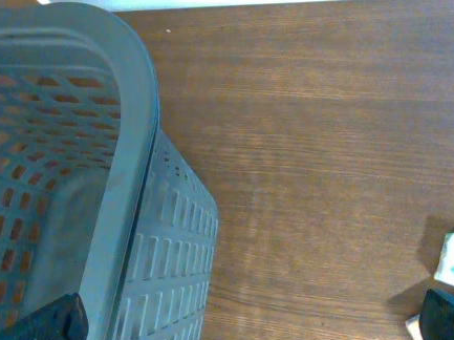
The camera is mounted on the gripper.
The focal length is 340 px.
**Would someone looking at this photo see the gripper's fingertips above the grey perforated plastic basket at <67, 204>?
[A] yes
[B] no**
[B] no

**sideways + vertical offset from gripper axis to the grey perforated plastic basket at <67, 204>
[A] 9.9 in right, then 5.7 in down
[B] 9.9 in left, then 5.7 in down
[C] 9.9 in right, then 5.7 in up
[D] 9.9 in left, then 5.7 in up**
[B] 9.9 in left, then 5.7 in down

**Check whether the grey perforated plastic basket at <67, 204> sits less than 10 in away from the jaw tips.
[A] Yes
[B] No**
[B] No

